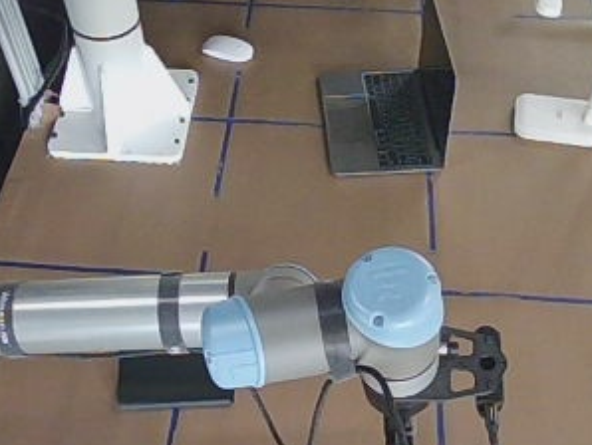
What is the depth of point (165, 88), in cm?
141.8
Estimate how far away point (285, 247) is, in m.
1.295
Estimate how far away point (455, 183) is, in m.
1.387
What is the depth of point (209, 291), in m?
0.712
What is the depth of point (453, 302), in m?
1.227
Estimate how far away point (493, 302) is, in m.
1.227
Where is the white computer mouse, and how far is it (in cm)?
(215, 46), 160.0 cm
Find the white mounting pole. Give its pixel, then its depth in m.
(120, 100), 1.376 m
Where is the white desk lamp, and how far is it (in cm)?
(539, 118), 145.3 cm
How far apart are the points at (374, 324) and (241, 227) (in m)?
0.801
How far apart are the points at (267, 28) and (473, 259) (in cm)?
76.1
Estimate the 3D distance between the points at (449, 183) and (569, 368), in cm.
42.6
